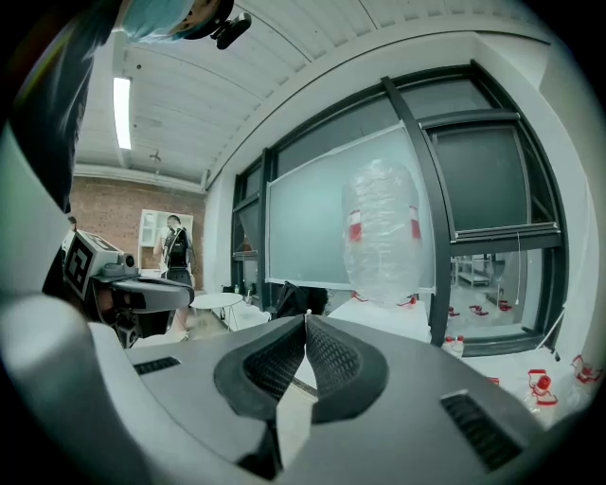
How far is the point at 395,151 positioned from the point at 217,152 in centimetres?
303.9

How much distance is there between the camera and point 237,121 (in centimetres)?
167.1

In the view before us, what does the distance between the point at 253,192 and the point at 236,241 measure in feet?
3.066

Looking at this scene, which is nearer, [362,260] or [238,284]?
[362,260]

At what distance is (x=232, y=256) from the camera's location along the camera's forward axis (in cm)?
247.4

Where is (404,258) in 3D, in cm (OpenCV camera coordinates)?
(27.3, 3.6, 34.4)

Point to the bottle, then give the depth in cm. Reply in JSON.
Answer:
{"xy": [384, 233], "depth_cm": 37.6}

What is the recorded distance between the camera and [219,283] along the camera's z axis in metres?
2.286

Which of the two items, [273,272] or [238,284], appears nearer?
[273,272]

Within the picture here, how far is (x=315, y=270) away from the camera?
53.22 inches

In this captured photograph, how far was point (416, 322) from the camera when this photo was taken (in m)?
0.319

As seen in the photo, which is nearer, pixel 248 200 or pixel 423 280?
pixel 423 280

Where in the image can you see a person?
[176,249]

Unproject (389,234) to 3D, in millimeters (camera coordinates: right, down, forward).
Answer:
(239, -30, 369)

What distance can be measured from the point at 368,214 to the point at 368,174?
13.2cm

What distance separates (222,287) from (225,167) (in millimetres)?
2277

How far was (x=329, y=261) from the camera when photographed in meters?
1.257

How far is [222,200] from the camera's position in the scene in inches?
95.71

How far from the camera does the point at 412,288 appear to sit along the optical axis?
33.6cm
